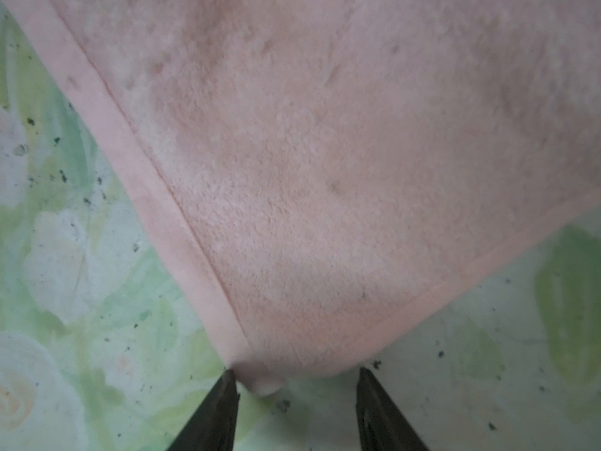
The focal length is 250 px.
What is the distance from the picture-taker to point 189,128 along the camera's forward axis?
0.316ft

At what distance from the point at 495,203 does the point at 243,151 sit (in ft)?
0.30

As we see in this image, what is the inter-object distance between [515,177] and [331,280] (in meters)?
0.07

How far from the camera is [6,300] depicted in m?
0.11

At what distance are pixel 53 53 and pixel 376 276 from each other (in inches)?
5.80

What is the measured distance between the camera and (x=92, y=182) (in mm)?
102

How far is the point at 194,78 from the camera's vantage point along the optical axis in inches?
3.74

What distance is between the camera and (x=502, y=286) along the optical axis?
9.0cm

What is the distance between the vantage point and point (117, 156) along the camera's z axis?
100mm

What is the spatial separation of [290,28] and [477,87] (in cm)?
6.6

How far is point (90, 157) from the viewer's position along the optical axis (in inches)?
3.98

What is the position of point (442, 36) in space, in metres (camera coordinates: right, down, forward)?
(0.047, -0.058, 0.088)

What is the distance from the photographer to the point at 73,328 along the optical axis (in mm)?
106

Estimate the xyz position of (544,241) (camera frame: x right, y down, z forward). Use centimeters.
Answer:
(8.4, 0.5, 8.8)

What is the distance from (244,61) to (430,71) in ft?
0.21

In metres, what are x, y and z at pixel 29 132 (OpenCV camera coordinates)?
(-0.110, -0.035, 0.103)

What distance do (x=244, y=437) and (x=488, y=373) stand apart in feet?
0.32

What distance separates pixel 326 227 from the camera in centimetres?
9.4
